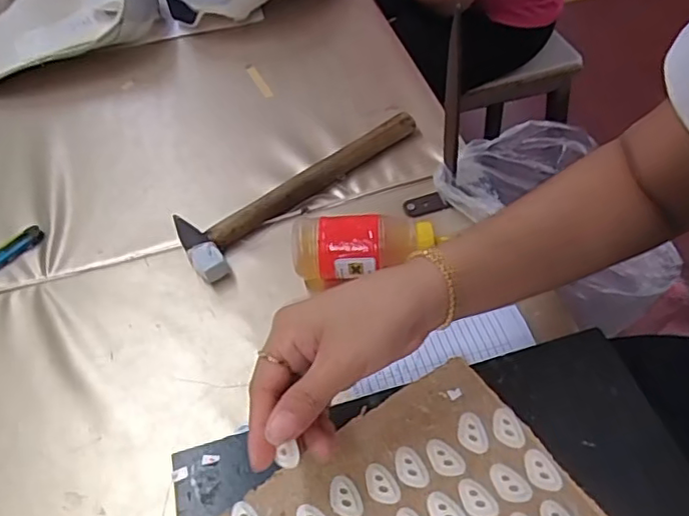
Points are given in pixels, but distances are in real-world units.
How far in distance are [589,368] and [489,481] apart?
10.8 cm

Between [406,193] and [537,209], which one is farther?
[406,193]

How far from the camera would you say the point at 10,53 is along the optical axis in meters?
0.707

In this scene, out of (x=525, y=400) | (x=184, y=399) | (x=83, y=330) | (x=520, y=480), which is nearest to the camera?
(x=520, y=480)

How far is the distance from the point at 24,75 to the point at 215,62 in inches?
8.74

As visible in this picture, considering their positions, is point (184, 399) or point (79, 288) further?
point (79, 288)

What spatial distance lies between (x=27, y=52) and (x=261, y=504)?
2.126ft

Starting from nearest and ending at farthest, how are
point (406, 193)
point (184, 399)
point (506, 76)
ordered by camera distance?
1. point (184, 399)
2. point (406, 193)
3. point (506, 76)

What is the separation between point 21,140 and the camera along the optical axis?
0.645 meters

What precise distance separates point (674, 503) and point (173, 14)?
0.723m

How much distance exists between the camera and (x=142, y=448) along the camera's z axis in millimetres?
408

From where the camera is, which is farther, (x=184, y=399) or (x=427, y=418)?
(x=184, y=399)

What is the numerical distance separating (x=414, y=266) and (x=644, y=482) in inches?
7.40

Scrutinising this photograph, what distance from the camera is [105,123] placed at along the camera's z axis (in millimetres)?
639

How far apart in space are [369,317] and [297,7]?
573 millimetres

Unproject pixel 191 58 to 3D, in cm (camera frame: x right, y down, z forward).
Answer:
(-18.6, -24.4, 71.1)

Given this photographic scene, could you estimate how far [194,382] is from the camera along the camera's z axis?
0.436m

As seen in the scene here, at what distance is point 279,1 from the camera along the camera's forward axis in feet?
2.491

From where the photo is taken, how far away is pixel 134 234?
1.777 ft

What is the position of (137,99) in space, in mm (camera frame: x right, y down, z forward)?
(-236, -181, 665)

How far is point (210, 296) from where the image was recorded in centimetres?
48.3

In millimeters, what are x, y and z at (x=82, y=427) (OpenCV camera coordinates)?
(-190, 123, 422)

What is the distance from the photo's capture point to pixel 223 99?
65.7 cm
